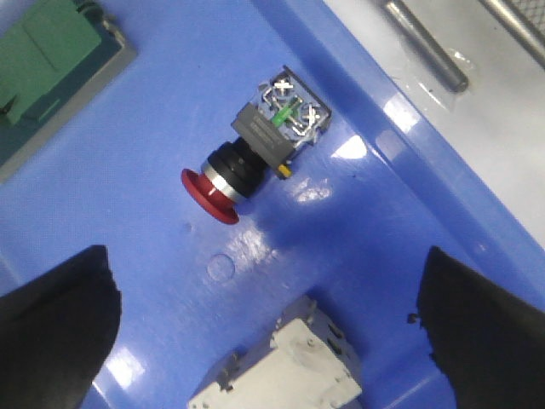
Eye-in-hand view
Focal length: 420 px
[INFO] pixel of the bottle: No bottle in view
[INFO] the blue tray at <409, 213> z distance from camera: 21.4cm
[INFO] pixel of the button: <255, 149>
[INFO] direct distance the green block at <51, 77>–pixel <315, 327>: 18.1cm
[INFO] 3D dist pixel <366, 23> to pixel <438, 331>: 17.3cm
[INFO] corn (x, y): No corn visible
